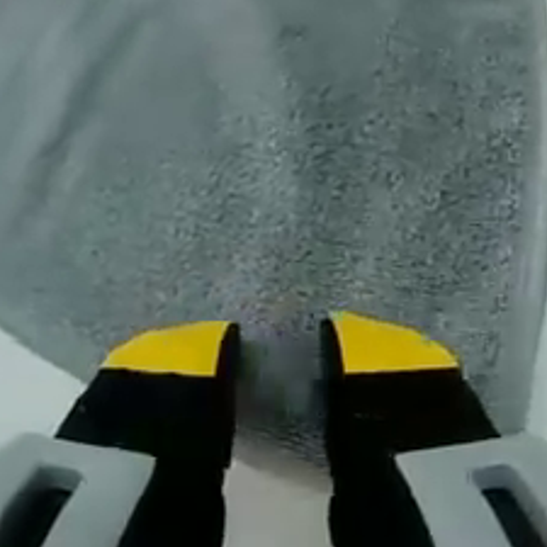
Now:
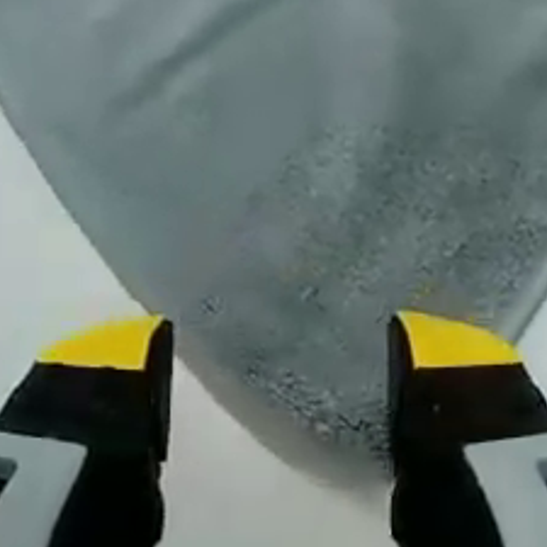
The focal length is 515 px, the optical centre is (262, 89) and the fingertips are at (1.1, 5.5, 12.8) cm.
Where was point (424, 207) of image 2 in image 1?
[382, 172]
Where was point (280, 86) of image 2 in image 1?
[174, 117]
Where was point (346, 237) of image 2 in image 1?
[314, 244]
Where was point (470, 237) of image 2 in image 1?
[445, 180]
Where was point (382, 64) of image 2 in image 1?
[268, 46]
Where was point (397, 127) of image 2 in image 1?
[312, 104]
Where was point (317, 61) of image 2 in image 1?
[202, 75]
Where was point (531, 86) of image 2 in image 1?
out of view
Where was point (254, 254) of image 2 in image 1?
[225, 305]
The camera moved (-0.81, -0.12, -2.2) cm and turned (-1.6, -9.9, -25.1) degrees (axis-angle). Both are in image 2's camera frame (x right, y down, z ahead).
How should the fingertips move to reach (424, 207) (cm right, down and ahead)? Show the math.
In image 1: (382, 172)
Lens distortion: too large to triangulate
Depth ≈ 16.0 cm
Right of the camera ≈ 5.3 cm
Down from the camera ≈ 3.9 cm
From the fingertips = (right, down, depth) − fingertips = (5.3, 3.9, 16.0) − (1.1, 5.5, 12.8) = (4.2, -1.6, 3.2) cm
Between the fingers? no
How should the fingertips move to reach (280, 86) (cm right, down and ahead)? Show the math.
In image 1: (174, 117)
Lens distortion: too large to triangulate
Depth ≈ 20.2 cm
Right of the camera = (x − centre x) × depth / focal length = (280 − 262) × 20.2 / 515 = 0.7 cm
Down from the camera = (y − centre y) × depth / focal length = (86 − 89) × 20.2 / 515 = -0.1 cm
From the fingertips = (right, down, depth) − fingertips = (0.7, -0.1, 20.2) − (1.1, 5.5, 12.8) = (-0.4, -5.6, 7.4) cm
Between the fingers? no
